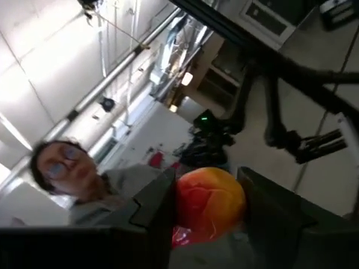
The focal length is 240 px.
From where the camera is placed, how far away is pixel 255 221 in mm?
82

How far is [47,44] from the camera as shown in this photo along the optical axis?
2874 mm

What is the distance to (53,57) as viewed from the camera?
3.06m

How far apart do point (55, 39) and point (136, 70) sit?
6.375ft

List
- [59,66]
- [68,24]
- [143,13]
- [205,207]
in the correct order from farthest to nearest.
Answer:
[143,13] > [59,66] > [68,24] > [205,207]

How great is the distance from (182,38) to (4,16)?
11.094 ft

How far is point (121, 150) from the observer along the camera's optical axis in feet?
16.22

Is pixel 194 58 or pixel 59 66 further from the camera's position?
pixel 194 58

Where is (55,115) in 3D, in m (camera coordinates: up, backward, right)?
(0.293, -3.693, -1.908)

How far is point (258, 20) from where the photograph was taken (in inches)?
205.41

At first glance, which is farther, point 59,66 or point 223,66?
point 223,66

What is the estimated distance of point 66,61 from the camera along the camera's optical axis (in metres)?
3.27

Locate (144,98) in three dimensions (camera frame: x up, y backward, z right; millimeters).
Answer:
(789, -5252, -752)

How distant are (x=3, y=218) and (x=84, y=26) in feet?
8.73

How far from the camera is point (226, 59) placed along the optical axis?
4989 mm

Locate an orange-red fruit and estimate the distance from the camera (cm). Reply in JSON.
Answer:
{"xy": [209, 201], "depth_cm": 8.3}

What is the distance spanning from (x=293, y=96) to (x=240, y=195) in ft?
14.84

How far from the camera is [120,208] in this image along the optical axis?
67 millimetres
